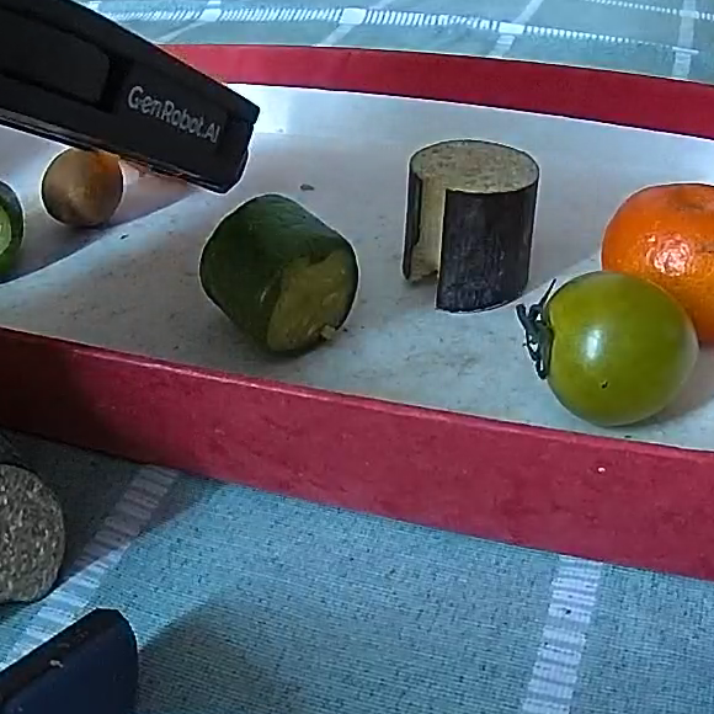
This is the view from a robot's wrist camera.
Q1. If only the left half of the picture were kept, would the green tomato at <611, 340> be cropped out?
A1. Yes.

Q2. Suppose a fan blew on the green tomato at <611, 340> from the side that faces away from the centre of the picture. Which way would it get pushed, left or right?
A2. Left.

